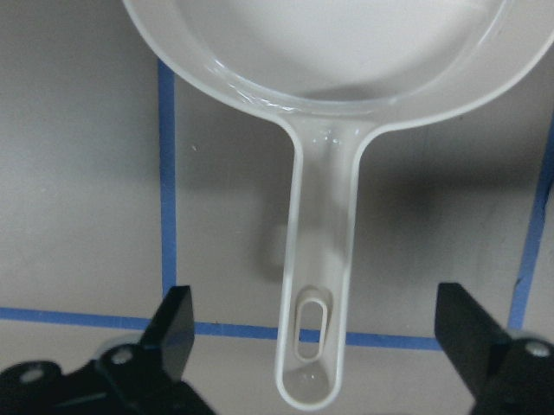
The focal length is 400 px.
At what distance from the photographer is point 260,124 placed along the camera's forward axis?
24.8 cm

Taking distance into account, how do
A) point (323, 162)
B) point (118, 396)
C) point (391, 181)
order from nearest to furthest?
point (118, 396)
point (323, 162)
point (391, 181)

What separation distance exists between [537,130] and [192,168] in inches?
8.44

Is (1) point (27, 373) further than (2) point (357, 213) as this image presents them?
No

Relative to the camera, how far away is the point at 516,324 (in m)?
0.26

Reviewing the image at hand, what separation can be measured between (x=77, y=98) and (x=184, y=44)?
86mm

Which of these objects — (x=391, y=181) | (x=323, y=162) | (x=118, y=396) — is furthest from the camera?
(x=391, y=181)

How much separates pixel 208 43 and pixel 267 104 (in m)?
0.05

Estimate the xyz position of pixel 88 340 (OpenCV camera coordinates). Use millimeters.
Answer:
(-131, 91, 272)

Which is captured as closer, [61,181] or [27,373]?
[27,373]

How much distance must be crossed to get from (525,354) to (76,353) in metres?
0.27

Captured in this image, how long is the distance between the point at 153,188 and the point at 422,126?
0.17 m

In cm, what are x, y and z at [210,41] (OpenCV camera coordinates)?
(-3.8, -9.1, 22.0)

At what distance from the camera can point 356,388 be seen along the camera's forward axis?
0.887 feet

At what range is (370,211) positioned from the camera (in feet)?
0.83

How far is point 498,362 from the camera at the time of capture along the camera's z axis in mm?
107

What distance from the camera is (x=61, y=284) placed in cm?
26.6

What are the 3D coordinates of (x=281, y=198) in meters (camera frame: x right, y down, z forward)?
(0.001, -0.005, 0.254)

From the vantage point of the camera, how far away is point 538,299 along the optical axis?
259 mm

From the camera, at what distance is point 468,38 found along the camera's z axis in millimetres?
219

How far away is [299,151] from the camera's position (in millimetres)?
214

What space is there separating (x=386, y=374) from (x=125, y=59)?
0.864 feet
